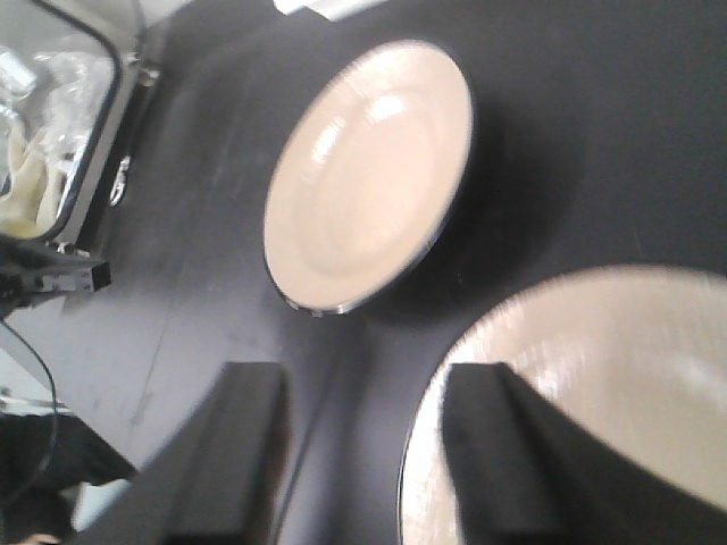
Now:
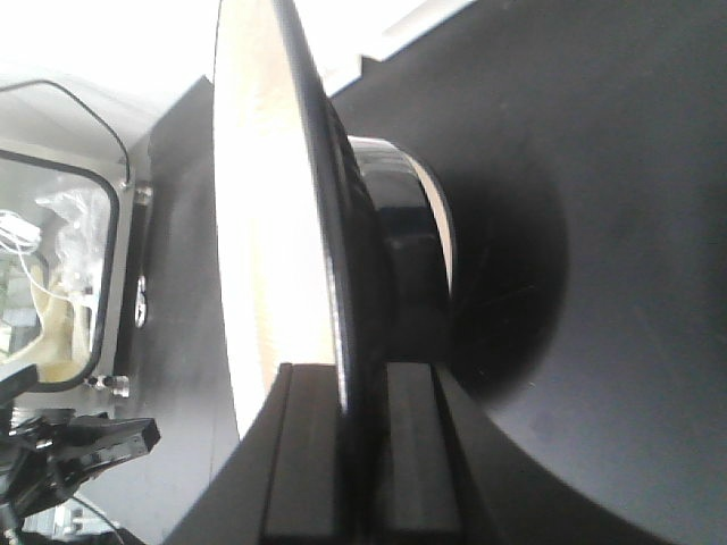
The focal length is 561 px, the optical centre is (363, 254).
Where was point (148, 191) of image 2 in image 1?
[154, 73]
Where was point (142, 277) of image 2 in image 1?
[127, 157]
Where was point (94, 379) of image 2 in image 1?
[56, 245]
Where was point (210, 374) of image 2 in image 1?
[178, 260]
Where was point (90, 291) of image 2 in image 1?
[70, 157]
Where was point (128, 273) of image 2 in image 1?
[114, 149]
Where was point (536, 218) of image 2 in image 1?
[558, 147]
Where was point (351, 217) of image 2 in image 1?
moved
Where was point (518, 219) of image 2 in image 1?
[538, 146]
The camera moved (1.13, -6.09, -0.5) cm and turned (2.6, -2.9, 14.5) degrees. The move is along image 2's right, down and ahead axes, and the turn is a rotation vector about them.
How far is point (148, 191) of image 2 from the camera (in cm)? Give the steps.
Match in image 1: (154, 73)
Lens distortion: small
Without the rotation = (154, 73) rotated by (-2.6, 2.9, -14.5) degrees = (154, 156)
Shift in y = 156 - 191 = -35 px
Pixels from centre = 156 - 254 = -98 px
Depth = (focal length * move down - pixels from centre * move ahead) / shift = (561 * (-6.09) - (-98) * (-0.5)) / (-35) = (-3416.49 - 49) / (-35) = -3465.49 / (-35) = 99.0 cm
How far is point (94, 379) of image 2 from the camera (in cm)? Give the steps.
Match in image 1: (56, 245)
Lens distortion: small
Without the rotation = (56, 245) rotated by (-2.6, 2.9, -14.5) degrees = (101, 342)
Shift in y = 342 - 379 = -37 px
Pixels from centre = 342 - 254 = 88 px
Depth = (focal length * move down - pixels from centre * move ahead) / shift = (561 * (-6.09) - 88 * (-0.5)) / (-37) = (-3416.49 - (-44)) / (-37) = -3372.49 / (-37) = 91.1 cm
